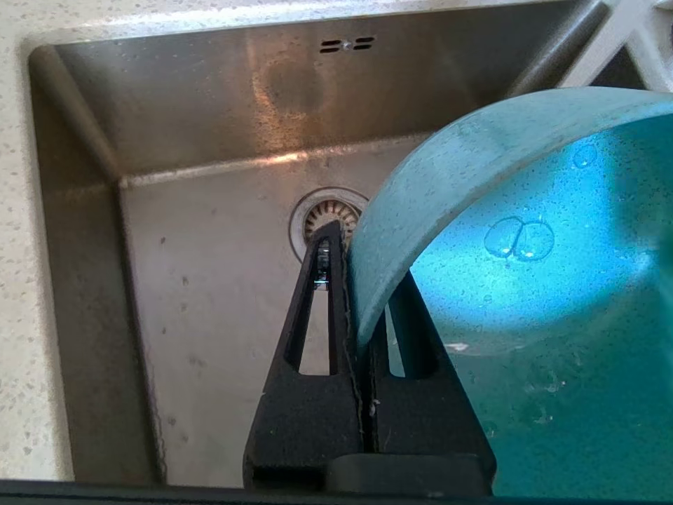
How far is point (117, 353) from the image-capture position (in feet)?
1.25

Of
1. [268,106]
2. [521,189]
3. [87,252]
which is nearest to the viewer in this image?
[521,189]

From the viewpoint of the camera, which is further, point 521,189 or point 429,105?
point 429,105

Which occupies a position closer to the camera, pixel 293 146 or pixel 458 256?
pixel 458 256

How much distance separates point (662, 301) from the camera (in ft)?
0.53

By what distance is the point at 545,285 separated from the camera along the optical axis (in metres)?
0.17

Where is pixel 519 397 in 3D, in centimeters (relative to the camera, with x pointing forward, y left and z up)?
(16.8, -6.5, -5.2)

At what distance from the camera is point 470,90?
0.53 m

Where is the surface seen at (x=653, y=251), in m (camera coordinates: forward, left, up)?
(0.159, -0.105, 0.000)

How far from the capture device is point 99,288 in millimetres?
367

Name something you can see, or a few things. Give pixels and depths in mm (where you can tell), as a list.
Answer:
- bowl (552, 281): 166 mm
- drain strainer (329, 211)

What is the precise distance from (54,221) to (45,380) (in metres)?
0.10

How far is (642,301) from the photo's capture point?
0.16m

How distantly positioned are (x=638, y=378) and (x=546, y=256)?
0.167ft

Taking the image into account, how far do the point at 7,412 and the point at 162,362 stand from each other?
228 millimetres

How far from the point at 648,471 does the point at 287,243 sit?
0.42 m

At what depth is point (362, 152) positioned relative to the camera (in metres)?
0.57

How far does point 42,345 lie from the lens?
253 mm
